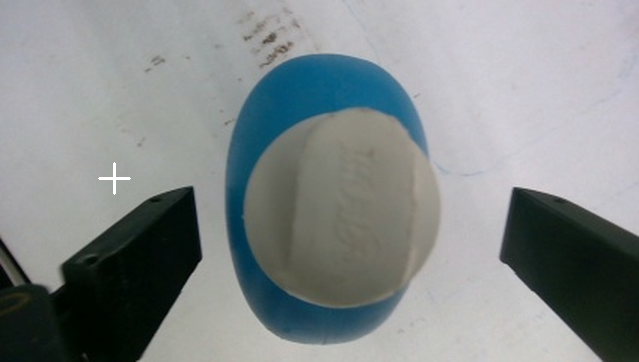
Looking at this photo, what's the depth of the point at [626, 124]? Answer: 25.1 cm
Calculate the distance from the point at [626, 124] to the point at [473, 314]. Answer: 18.8 cm
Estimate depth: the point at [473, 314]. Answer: 25.8 cm
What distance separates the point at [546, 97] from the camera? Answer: 24.6 cm
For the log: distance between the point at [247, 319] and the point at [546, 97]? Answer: 28.2 cm
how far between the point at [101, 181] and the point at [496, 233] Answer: 29.8 cm
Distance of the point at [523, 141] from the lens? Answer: 24.8 cm
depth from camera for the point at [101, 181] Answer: 23.4 cm
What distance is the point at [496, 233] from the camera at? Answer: 25.3 cm
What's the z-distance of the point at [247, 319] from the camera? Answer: 24.9 cm
